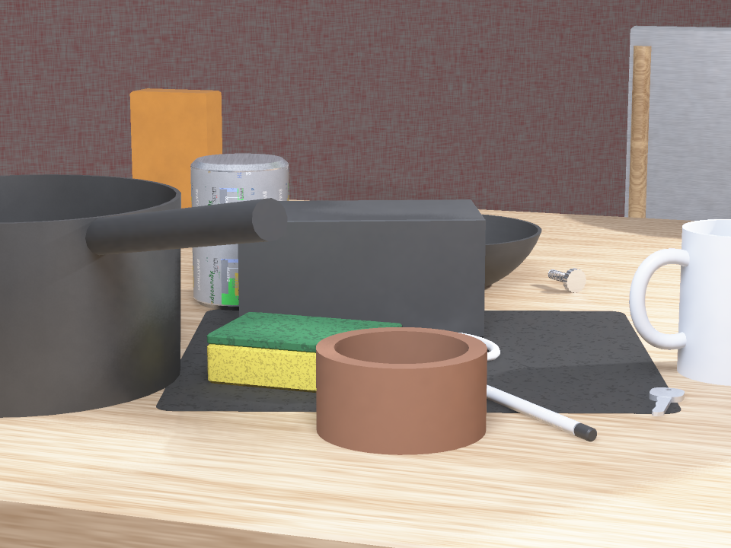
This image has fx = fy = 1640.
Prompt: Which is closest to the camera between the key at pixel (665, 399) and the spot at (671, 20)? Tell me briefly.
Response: That would be the key at pixel (665, 399).

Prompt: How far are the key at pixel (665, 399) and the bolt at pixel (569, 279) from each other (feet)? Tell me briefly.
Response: About 1.0 ft.

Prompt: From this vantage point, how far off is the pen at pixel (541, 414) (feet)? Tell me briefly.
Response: 3.1 ft from the camera.

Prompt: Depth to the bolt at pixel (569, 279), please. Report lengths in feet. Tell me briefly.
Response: Its depth is about 4.2 ft.

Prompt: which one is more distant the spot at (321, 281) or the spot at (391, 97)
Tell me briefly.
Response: The spot at (391, 97), I'd say.

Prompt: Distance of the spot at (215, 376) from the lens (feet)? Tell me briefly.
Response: I'd say 3.4 ft.

